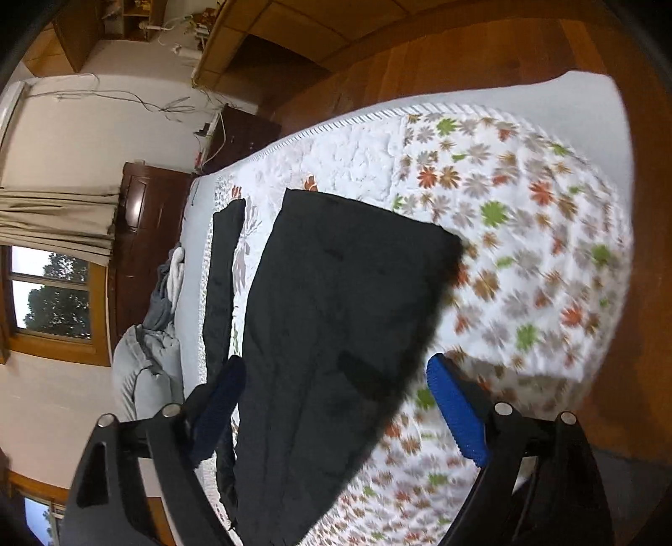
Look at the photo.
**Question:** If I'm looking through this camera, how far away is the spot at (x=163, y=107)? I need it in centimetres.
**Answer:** Around 131.1 cm.

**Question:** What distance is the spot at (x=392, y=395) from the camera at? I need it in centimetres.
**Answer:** Around 13.8 cm.

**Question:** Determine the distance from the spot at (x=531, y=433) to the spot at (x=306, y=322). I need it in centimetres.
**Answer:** Around 17.1 cm.

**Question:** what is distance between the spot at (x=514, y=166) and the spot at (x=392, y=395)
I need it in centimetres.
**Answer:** Around 14.1 cm.

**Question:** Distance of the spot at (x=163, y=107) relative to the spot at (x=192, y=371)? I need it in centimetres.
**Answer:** Around 194.6 cm.

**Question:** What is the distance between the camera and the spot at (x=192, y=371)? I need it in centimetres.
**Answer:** Around 94.4 cm.

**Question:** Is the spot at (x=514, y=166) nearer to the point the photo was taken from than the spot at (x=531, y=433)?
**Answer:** No.

